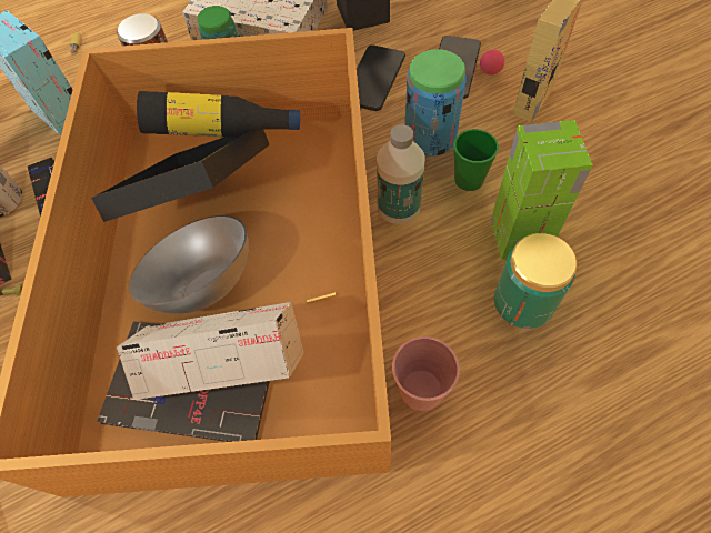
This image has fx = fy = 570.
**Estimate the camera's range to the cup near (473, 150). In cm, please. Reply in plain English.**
88.0 centimeters, roughly.

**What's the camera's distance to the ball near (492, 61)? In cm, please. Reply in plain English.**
Its depth is about 98.3 centimeters.

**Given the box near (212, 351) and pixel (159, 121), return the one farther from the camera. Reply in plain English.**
The farther one is pixel (159, 121).

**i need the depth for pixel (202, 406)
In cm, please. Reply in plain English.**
Maybe 72.5 centimeters.

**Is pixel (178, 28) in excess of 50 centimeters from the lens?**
Yes.

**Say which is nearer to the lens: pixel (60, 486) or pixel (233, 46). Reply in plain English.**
Pixel (60, 486) is closest.

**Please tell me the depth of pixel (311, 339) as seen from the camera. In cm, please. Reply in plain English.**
Roughly 77.8 centimeters.

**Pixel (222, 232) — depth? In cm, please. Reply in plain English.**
About 83.0 centimeters.

